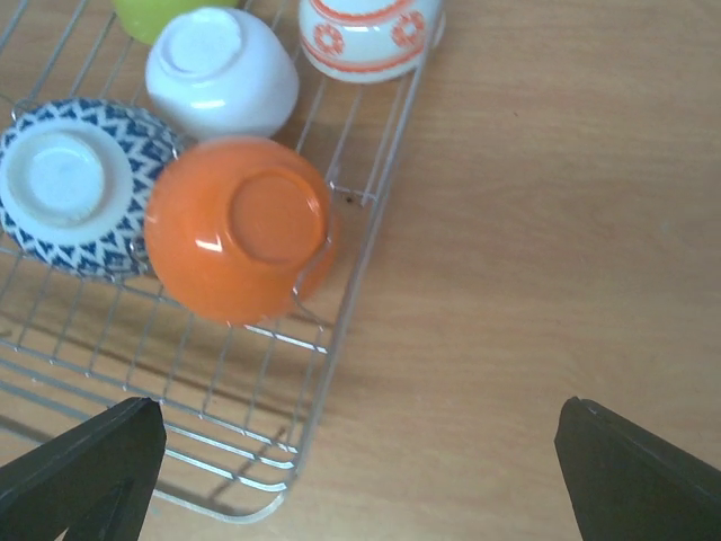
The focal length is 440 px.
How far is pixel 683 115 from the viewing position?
32.2 centimetres

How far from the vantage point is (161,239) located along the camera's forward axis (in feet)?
0.79

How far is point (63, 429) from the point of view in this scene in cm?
31.7

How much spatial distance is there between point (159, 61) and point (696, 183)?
38.2 centimetres

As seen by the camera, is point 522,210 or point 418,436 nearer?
point 418,436

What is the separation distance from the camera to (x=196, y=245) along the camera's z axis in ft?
0.76

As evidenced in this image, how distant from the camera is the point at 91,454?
0.07m

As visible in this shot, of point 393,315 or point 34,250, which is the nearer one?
point 34,250

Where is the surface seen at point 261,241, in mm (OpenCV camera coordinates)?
(-49, -13, 227)

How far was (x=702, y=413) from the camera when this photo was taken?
26.9cm

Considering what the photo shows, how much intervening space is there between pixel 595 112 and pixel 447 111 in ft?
0.36

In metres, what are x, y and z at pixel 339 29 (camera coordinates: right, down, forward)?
(-0.012, -0.162, 0.300)

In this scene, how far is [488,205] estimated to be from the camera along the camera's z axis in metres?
0.32

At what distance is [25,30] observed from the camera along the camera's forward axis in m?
0.43

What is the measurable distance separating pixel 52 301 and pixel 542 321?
370mm

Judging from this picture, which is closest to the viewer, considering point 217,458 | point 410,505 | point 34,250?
point 34,250

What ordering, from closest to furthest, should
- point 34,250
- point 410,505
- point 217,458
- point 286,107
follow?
point 34,250, point 410,505, point 217,458, point 286,107

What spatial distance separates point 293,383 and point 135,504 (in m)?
0.23

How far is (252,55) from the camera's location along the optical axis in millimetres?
296

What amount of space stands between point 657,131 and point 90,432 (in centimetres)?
38.4

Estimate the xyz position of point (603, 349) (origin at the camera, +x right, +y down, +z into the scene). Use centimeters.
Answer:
(16.0, 5.4, 28.6)

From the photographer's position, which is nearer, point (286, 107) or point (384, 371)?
point (384, 371)

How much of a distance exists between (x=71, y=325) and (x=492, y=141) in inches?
13.92
